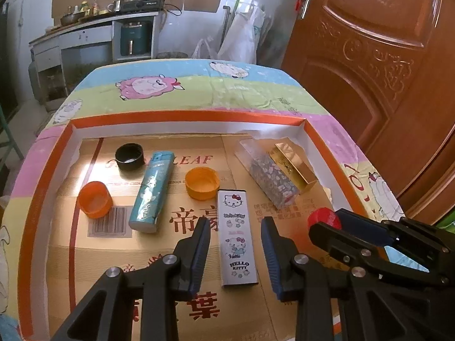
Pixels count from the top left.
> The teal tube lands on which side, right or left, if the image is flipped top-to-bottom?
left
> Is the horizontal gap from the teal tube to the left edge bigger than half the image width?
no
